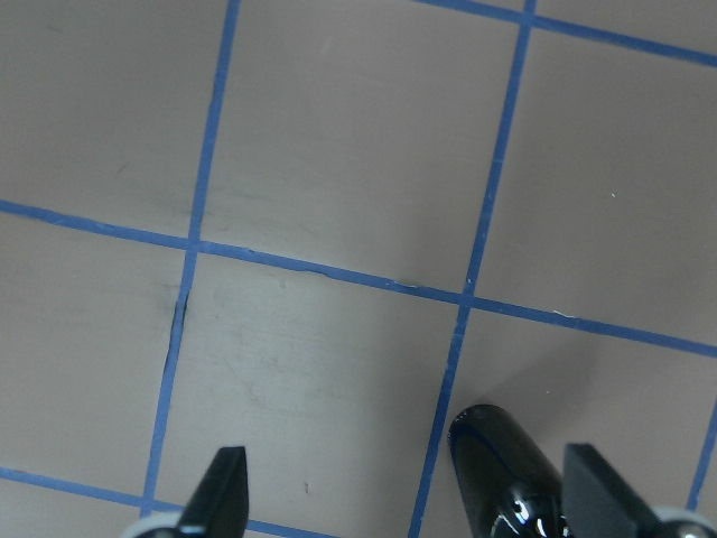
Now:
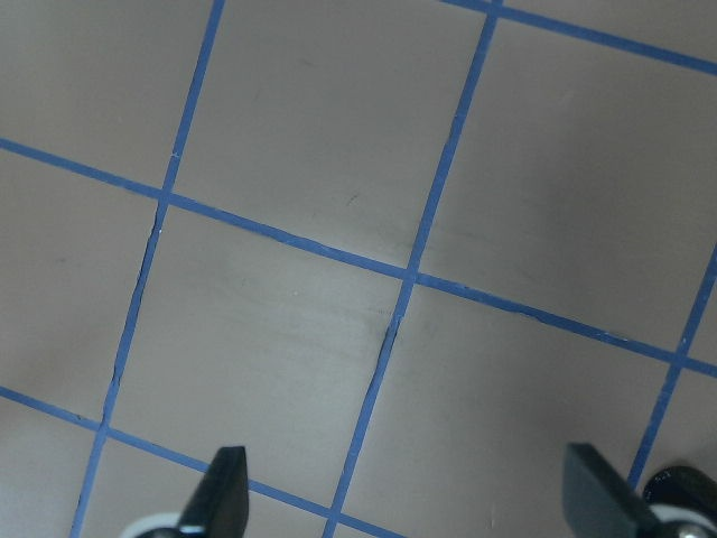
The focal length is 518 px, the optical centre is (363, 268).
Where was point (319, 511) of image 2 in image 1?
[131, 501]
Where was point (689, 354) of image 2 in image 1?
[475, 294]
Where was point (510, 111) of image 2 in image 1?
[272, 64]
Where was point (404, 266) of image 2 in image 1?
[185, 235]
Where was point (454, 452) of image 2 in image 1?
[260, 421]
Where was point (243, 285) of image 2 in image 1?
[16, 274]
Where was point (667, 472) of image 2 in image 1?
[465, 412]
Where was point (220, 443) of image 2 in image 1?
[15, 445]
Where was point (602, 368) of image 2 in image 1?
[394, 317]
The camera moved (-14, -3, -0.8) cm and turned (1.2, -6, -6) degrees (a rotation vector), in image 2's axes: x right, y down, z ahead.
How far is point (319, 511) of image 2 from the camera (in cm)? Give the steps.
In image 1: (131, 501)
Lens distortion: small
Without the rotation = (131, 501) rotated by (-1.2, 6, 6) degrees = (169, 482)
Parallax in x = 169 - 319 = -150 px
Pixels from centre = 169 - 363 = -194 px
Depth = (focal length * move right - pixels from centre * move ahead) / parallax = (518 * (-14) - (-194) * (-0.8)) / (-150) = (-7252 - 155.2) / (-150) = -7407.2 / (-150) = 49.4 cm
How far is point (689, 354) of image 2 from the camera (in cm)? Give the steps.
In image 1: (475, 294)
Lens distortion: small
Without the rotation = (475, 294) rotated by (-1.2, 6, 6) degrees = (529, 321)
Parallax in x = 529 - 689 = -160 px
Pixels from centre = 529 - 363 = 166 px
Depth = (focal length * move right - pixels from centre * move ahead) / parallax = (518 * (-14) - 166 * (-0.8)) / (-160) = (-7252 - (-132.8)) / (-160) = -7119.2 / (-160) = 44.5 cm
